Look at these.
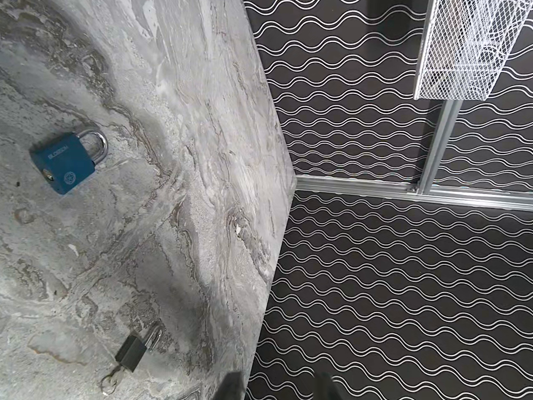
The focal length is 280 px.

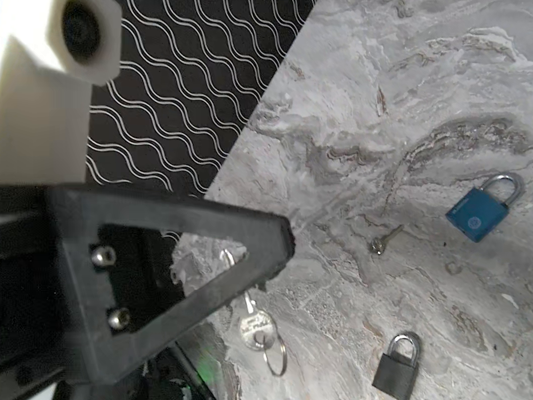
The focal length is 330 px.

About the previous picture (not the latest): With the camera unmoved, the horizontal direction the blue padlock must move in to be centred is right.
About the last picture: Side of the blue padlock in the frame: right.
